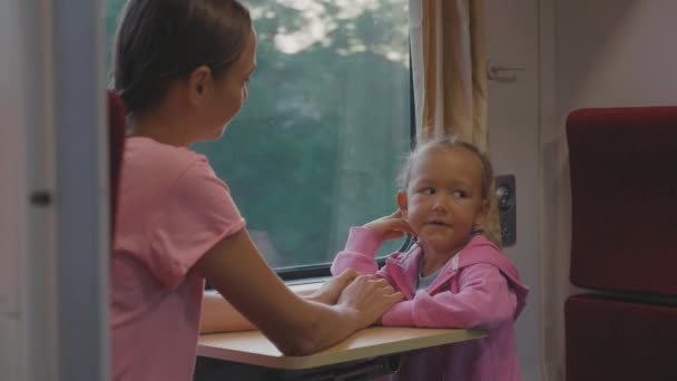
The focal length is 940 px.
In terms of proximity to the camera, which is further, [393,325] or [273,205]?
[273,205]

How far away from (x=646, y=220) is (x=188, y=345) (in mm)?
1776

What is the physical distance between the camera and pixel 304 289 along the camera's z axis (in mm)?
2512

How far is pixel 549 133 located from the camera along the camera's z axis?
3.19m

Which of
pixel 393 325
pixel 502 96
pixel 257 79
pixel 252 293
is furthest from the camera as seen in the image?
pixel 502 96

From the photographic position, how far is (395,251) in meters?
2.89

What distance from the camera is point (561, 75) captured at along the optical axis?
3.20 meters

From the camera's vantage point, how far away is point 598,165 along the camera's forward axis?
2.95 m

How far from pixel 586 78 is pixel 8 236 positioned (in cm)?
254

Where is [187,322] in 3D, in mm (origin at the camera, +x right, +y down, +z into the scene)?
(-255, 223, 1592)

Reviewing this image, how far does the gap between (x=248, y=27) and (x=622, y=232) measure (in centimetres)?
171

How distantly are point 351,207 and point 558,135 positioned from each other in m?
0.84

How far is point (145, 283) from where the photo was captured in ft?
4.93

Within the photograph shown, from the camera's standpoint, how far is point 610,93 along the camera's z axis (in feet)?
10.1

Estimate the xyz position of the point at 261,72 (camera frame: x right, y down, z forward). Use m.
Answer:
(-0.21, -0.31, 2.50)

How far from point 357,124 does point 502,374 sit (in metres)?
0.96

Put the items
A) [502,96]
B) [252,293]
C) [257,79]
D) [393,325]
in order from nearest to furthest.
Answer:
1. [252,293]
2. [393,325]
3. [257,79]
4. [502,96]

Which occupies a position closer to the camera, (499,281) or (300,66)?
(499,281)

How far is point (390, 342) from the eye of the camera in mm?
1784

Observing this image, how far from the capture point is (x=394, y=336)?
72.9 inches

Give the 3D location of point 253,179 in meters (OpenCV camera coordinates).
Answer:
(-0.23, -0.03, 2.49)

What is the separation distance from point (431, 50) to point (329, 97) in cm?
32
